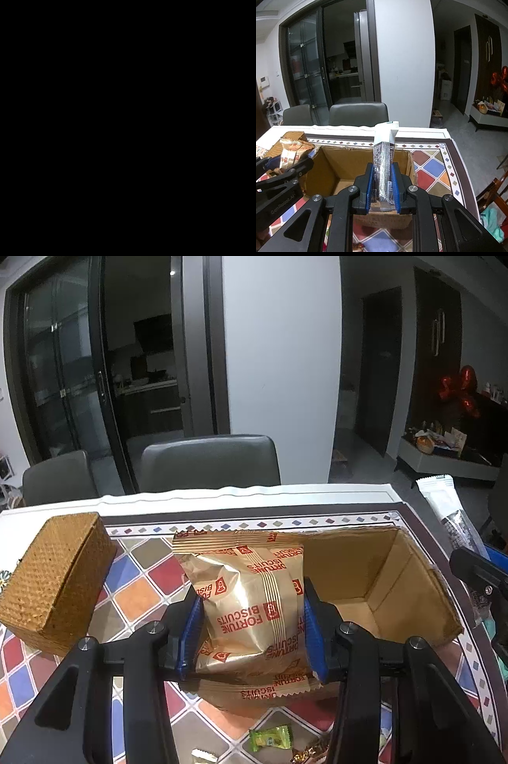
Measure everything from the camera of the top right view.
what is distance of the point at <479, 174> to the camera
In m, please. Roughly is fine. ~1.00 meters
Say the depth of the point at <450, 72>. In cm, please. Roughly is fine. ~275 centimeters
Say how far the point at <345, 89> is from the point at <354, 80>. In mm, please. ~409 millimeters
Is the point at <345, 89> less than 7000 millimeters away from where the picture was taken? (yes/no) yes
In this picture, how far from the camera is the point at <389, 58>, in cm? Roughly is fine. ~109 centimeters
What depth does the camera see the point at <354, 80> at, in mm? ~3172 millimeters
